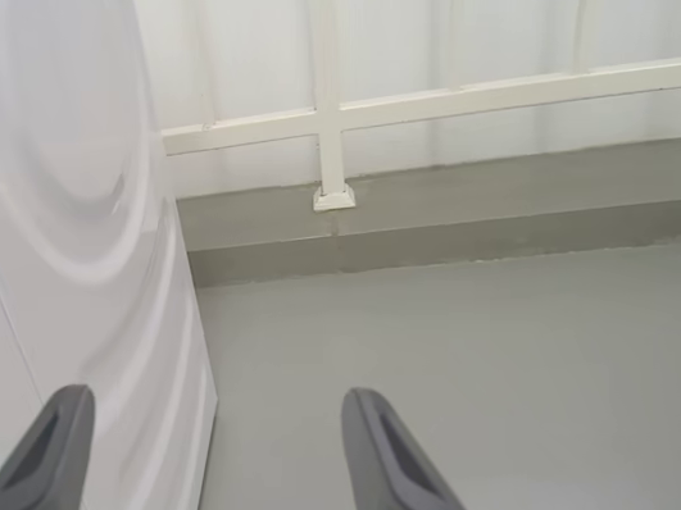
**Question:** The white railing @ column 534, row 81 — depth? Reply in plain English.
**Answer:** Around 1.199 meters.

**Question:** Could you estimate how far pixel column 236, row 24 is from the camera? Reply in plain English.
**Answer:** 1.130 meters from the camera.

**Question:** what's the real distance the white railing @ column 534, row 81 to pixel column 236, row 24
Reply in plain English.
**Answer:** approx 0.507 meters

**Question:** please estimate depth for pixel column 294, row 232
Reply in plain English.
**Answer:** 1.166 meters.

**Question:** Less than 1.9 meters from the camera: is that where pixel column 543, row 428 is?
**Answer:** Yes.

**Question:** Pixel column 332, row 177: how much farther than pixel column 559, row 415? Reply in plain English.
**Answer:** It's 0.444 meters farther away.

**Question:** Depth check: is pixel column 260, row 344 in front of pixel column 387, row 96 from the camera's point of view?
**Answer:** Yes.

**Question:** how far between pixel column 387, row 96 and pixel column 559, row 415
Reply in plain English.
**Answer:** Roughly 0.646 meters in a straight line.

